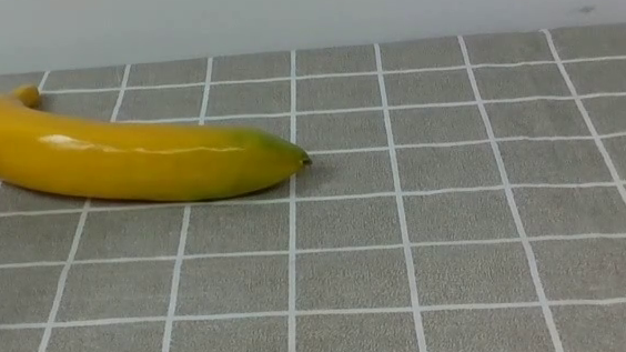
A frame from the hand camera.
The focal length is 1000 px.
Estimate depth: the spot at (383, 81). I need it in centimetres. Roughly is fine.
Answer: 52cm
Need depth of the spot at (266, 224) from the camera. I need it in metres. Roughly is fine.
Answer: 0.42m
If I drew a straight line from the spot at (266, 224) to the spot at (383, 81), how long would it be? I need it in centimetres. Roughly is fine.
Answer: 13cm
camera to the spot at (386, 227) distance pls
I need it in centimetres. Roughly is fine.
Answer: 42cm
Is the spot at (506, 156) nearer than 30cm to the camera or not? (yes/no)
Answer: No
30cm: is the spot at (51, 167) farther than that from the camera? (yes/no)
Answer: Yes
